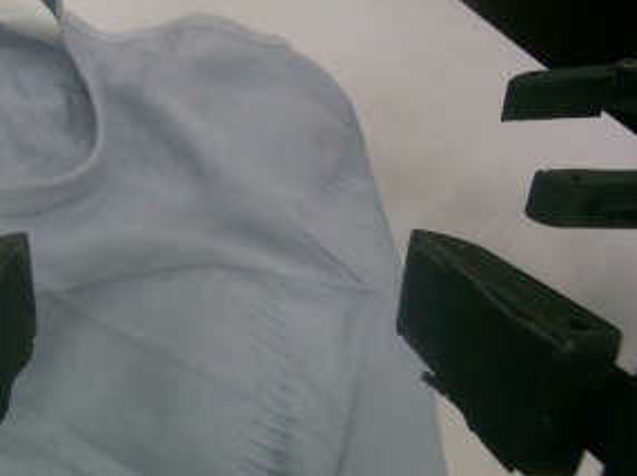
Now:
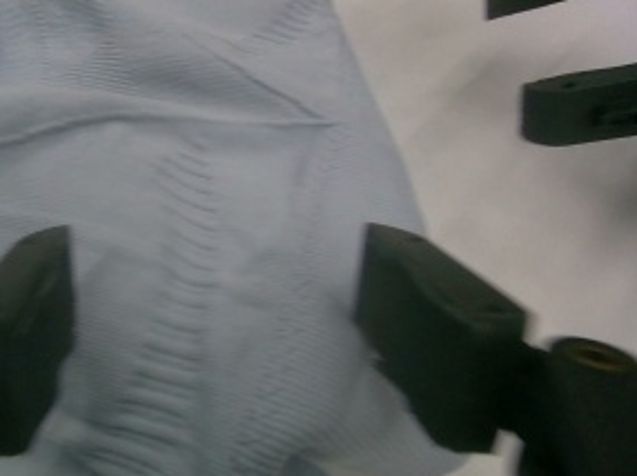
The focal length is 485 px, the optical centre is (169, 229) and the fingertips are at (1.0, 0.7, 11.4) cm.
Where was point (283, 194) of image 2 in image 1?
[337, 346]
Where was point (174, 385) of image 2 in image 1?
out of view
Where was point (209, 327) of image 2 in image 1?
[289, 452]
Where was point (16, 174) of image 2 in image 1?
[144, 303]
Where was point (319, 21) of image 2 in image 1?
[361, 183]
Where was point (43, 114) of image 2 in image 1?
[163, 254]
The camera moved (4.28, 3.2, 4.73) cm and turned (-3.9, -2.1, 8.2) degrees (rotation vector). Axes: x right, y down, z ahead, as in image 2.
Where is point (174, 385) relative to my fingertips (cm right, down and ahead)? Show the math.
Same point in image 1: out of view, so can't triangulate
Depth by eye: about 10.9 cm
Right of the camera = (x - centre x) * depth / focal length = (174 - 169) * 10.9 / 485 = 0.1 cm
Down from the camera = (y - centre y) * depth / focal length = (385 - 229) * 10.9 / 485 = 3.5 cm
Offset = (right, down, depth) - fingertips = (0.1, 3.5, 10.9) - (1.0, 0.7, 11.4) = (-0.9, 2.8, -0.5) cm
Is that point where the fingertips would close? no
